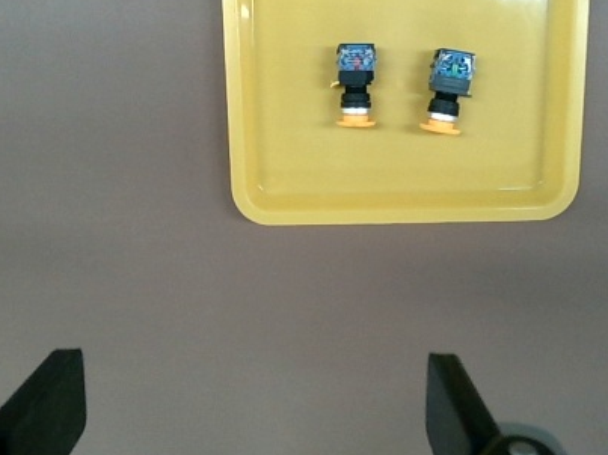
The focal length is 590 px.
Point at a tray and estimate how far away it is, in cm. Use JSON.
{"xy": [251, 92], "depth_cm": 56.7}
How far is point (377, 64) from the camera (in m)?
0.566
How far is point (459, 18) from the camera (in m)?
0.555
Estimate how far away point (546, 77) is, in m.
0.560
